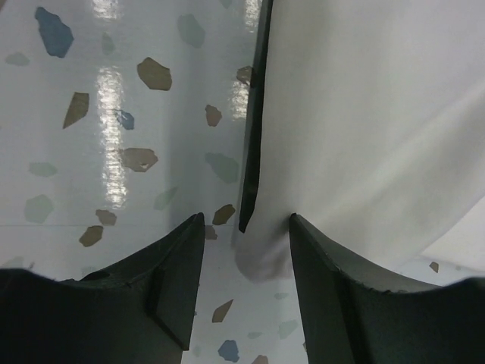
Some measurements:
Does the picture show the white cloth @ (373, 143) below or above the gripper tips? above
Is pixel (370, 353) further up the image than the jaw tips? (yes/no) no
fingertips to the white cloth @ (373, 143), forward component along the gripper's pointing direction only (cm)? 3.0cm
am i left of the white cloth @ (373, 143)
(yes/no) yes
